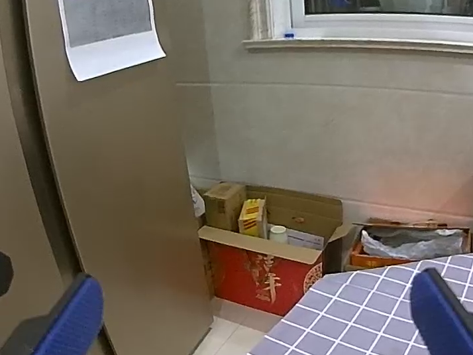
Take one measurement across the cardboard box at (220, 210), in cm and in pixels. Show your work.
Actual size ≈ 15.9 cm
Edges: (217, 227), (227, 183)
Size in the image = √((227 - 217)² + (227 - 183)²) = 45 px
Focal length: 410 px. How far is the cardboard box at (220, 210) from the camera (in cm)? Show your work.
Distance = focal length · actual size / size in the image = 410 · 15.9 / 45 = 144.9 cm
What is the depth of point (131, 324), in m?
0.971
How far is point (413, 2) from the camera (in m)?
1.189
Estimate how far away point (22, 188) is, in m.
0.665
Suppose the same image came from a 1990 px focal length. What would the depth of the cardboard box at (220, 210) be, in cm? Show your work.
Distance = focal length · actual size / size in the image = 1990 · 15.9 / 45 = 703.1 cm
